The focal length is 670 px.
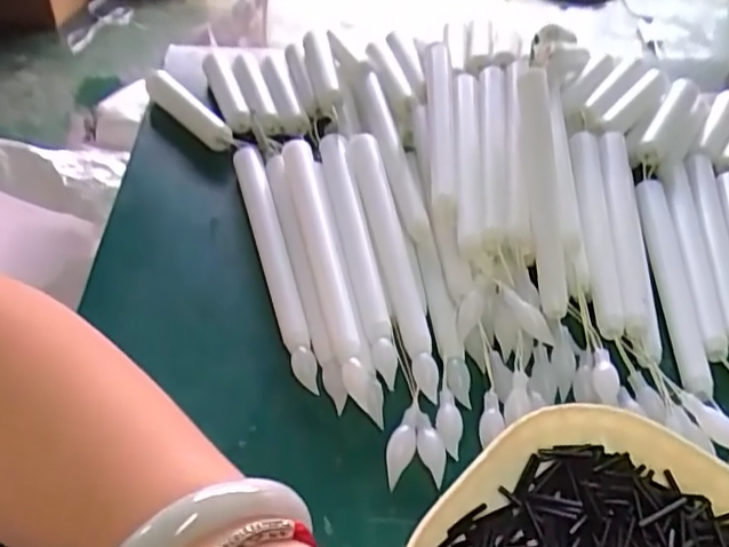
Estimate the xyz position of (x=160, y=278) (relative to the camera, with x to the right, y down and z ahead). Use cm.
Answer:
(-10.7, 0.3, 35.0)

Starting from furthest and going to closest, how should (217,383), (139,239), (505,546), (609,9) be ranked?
(609,9) → (139,239) → (217,383) → (505,546)

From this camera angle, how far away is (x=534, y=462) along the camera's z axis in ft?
0.859

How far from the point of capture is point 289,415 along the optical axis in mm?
282

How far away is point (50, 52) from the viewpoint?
2224mm

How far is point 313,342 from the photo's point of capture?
0.303 metres

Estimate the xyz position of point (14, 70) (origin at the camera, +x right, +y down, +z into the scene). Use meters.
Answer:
(-1.122, -0.650, 2.138)

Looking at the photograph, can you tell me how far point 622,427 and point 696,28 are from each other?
2.720m

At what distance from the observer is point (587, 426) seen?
0.265m

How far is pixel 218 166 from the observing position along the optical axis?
0.415m

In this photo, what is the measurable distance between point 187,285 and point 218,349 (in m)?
0.048

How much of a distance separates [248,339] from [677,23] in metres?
2.705

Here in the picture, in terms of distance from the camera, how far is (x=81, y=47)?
7.900ft

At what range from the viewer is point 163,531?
171mm

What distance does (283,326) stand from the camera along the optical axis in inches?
12.11

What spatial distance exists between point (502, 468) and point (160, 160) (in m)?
0.287

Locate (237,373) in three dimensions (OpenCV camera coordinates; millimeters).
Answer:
(-58, 46, 306)

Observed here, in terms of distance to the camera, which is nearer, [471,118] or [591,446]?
[591,446]

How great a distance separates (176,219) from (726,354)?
291 mm

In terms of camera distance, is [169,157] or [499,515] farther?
[169,157]

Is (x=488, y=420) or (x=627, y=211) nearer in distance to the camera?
(x=488, y=420)

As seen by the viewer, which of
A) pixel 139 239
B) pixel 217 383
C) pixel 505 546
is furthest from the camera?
pixel 139 239

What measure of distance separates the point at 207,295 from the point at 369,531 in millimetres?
150
